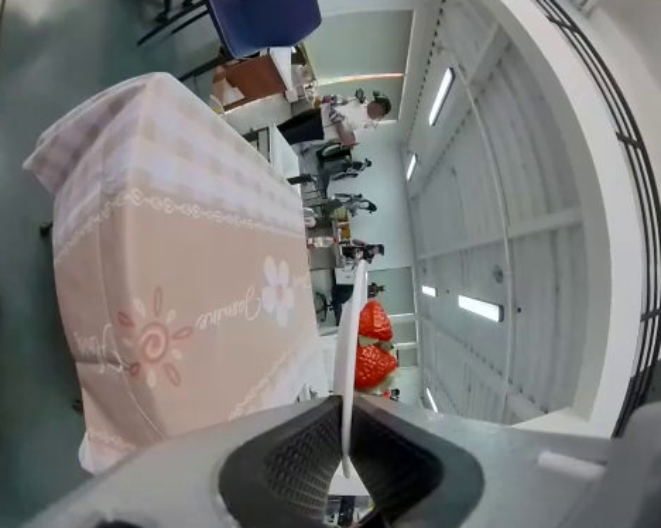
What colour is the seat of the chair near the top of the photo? The chair seat is dark blue.
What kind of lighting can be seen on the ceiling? The ceiling has several bright white strip lights.
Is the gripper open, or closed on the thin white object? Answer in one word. Closed
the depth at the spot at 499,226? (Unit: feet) 7.5 feet
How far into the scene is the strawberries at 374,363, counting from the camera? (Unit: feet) 0.4 feet
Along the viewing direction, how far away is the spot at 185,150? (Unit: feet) 0.9 feet
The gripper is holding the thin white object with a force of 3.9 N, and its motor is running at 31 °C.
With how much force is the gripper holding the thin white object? The gripper is holding it with a force of 3.9 N.
